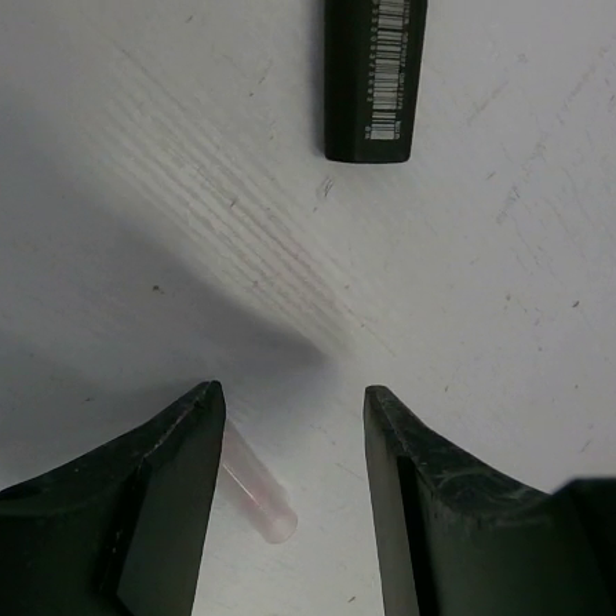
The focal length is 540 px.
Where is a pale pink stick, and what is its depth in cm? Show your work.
Location: (248, 483)
Endpoints: (233, 500), (268, 471)
Size in pixels = sqrt((268 - 233)^2 + (500 - 471)^2) = 45 px
Physical size ≈ 1.4 cm
Depth = focal length * physical size / size in pixels = 540 * 1.4 / 45 = 16.8 cm
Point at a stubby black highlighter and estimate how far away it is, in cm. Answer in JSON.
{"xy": [371, 35], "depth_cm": 12.4}
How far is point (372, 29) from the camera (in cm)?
12.4
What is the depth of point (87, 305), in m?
0.131
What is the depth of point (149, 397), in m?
0.144
